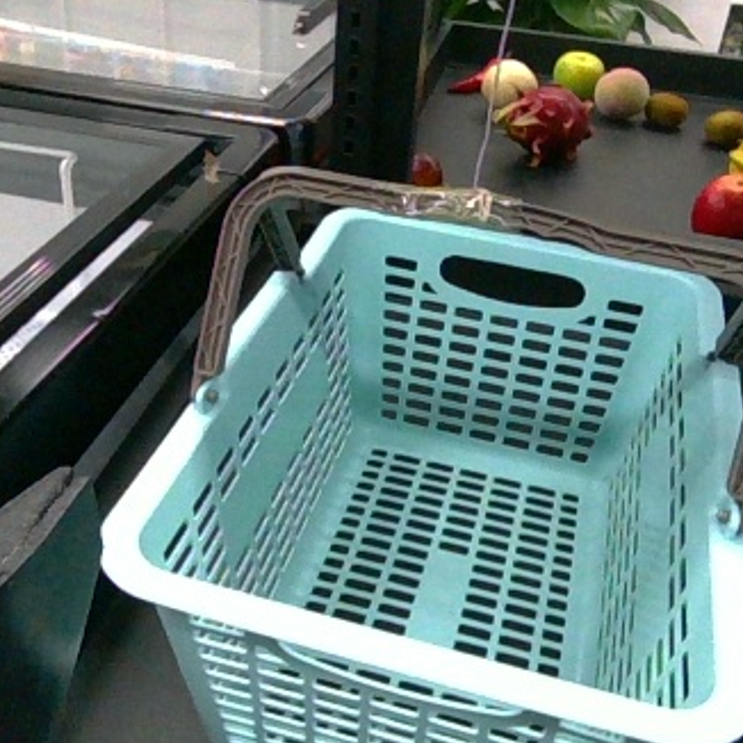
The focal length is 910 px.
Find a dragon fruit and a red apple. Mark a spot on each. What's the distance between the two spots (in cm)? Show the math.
Dragon fruit: at (545, 119), depth ≈ 125.3 cm
Red apple: at (732, 206), depth ≈ 108.6 cm
Gap across the image ≈ 24.0 cm
Depth gap = 125.3 − 108.6 = 16.7 cm
Total distance = √(gap across the image² + depth gap²) = √(24.0² + 16.7²) = 29.2 cm
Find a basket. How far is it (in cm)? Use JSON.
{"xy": [429, 532], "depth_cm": 68.1}
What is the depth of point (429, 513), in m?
0.697
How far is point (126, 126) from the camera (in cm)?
90.5
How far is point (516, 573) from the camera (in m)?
0.652
